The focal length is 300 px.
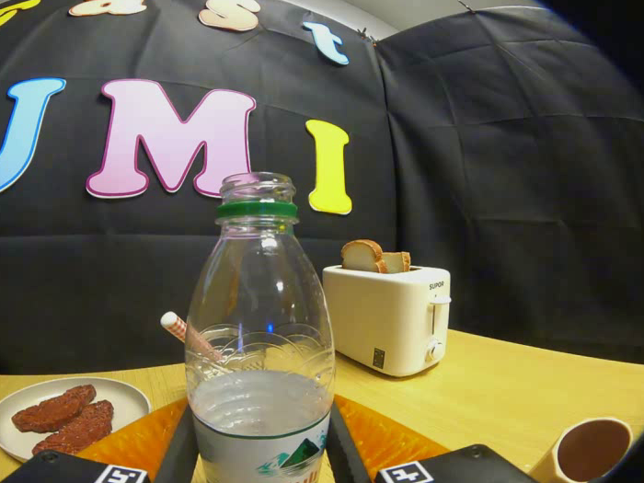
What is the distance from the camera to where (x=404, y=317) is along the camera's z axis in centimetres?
37.0

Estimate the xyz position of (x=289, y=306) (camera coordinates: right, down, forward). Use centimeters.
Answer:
(-1.1, 2.6, 10.3)

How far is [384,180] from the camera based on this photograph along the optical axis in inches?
38.45

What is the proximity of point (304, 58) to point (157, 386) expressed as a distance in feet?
3.451

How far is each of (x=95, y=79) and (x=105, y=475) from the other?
685mm

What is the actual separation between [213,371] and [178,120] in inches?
22.91

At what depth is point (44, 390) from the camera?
0.672 ft

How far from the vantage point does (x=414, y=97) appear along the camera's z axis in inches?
40.89

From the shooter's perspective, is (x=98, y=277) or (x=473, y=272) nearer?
(x=98, y=277)

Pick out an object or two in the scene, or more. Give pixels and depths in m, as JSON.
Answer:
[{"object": "labelled bottle", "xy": [259, 364], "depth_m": 0.094}]

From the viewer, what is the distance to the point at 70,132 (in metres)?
0.358

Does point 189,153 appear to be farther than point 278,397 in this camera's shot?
Yes

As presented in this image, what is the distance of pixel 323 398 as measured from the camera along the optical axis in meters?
0.102

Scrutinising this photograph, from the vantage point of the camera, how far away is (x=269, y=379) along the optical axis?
3.69 inches

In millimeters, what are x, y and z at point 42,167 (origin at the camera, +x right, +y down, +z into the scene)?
(-446, -165, 325)

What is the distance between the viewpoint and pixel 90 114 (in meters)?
0.383

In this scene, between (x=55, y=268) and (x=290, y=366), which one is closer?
(x=290, y=366)

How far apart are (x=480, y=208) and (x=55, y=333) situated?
1.131m
